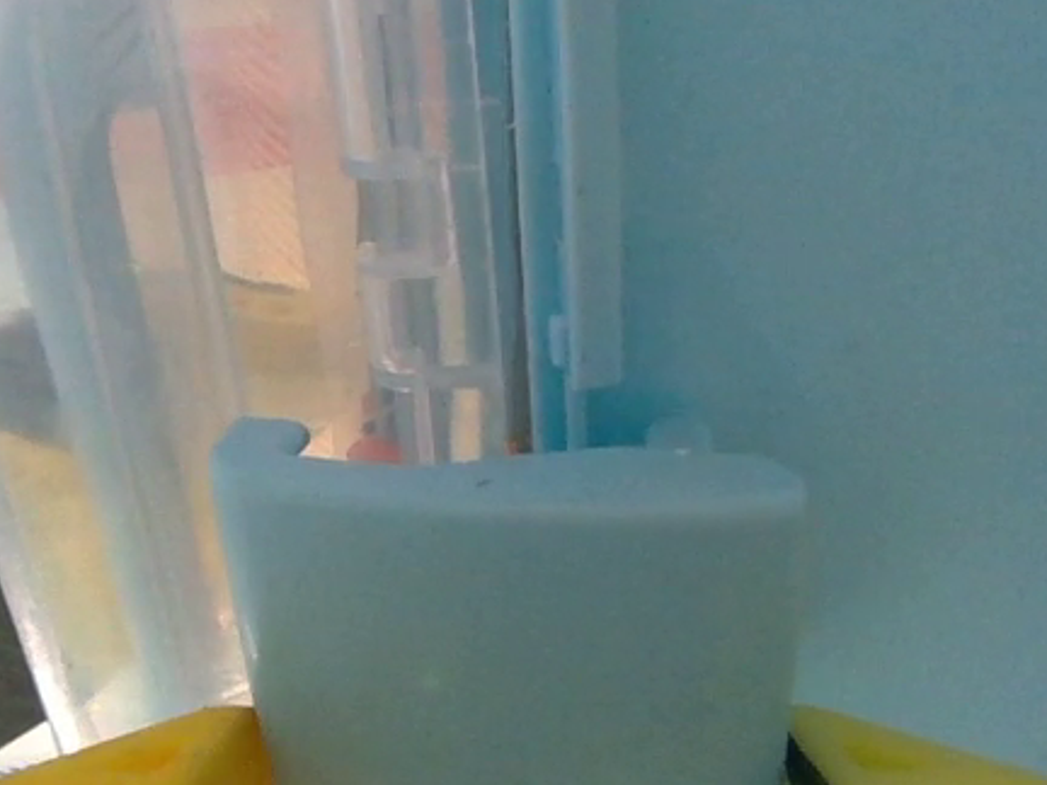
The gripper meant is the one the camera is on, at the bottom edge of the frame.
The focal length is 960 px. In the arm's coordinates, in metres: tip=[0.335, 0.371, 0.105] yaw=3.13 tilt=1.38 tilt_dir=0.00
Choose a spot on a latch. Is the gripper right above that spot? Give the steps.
Latch: pixel (517, 635)
Spot straight below the gripper: (828, 702)
Gap right in the image ≈ 0.009 m, ignoring height (the point only appears left of the landing spot because of the viewpoint)
Gap up in the image ≈ 0.023 m
Image right, in the arm's axes = (cos(yaw), sin(yaw)) = (cos(3.13), sin(3.13)) = (-1.000, 0.012)
Image up, in the arm's axes = (-sin(yaw), cos(yaw)) = (-0.012, -1.000)
Move = gap right * image right + gap up * image up = 0.009 * (-1.000, 0.012) + 0.023 * (-0.012, -1.000) = (-0.009, -0.023) m
Target = tip + move = (0.335, 0.371) + (-0.009, -0.023) = (0.326, 0.348) m
Length of the move = sqrt((-0.009)^2 + (-0.023)^2) = 0.025 m
Lined up (within 0.02 m)? 0.025 >= 0.02, so no
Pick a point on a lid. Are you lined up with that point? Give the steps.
Lid: pixel (190, 175)
Spot straight below the gripper: (828, 702)
Gap right in the image ≈ -0.026 m
Gap up in the image ≈ 0.052 m
Image right, in the arm's axes = (cos(yaw), sin(yaw)) = (cos(3.13), sin(3.13)) = (-1.000, 0.012)
Image up, in the arm's axes = (-sin(yaw), cos(yaw)) = (-0.012, -1.000)
Move = gap right * image right + gap up * image up = -0.026 * (-1.000, 0.012) + 0.052 * (-0.012, -1.000) = (0.025, -0.052) m
Target = tip + move = (0.335, 0.371) + (0.025, -0.052) = (0.360, 0.319) m
Length of the move = sqrt(0.025^2 + (-0.052)^2) = 0.058 m
Lined up (within 0.02 m)? 0.058 >= 0.02, so no
